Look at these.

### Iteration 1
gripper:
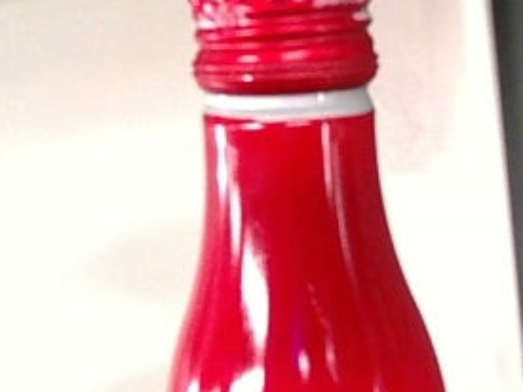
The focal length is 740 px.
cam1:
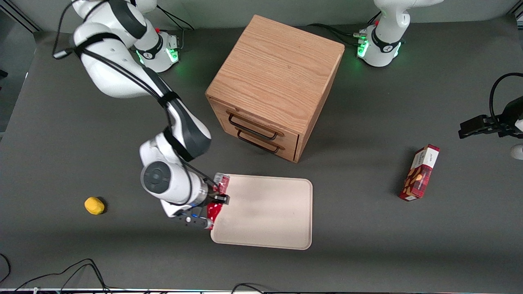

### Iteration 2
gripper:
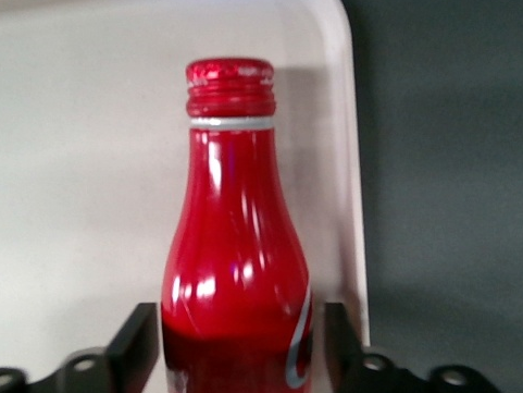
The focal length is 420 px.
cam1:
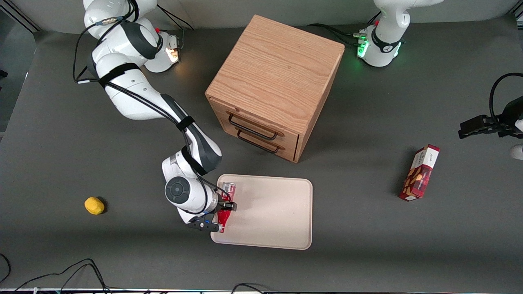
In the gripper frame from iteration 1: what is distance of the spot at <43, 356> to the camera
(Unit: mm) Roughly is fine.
323 mm
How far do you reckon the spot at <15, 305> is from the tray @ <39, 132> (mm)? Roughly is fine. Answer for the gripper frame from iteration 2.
87 mm
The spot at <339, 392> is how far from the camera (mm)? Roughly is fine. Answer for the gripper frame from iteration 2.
92 mm
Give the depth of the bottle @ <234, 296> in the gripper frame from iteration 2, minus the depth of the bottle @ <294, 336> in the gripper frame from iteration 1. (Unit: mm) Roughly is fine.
20 mm
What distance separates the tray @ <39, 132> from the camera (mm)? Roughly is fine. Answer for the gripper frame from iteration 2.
192 mm
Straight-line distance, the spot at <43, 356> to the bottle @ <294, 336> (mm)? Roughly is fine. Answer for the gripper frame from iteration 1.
238 mm
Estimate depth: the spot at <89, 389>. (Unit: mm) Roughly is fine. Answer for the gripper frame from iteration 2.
96 mm
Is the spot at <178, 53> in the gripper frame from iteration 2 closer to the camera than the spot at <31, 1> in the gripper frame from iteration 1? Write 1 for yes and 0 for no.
1
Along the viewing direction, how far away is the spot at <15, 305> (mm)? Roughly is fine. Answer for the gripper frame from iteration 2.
209 mm
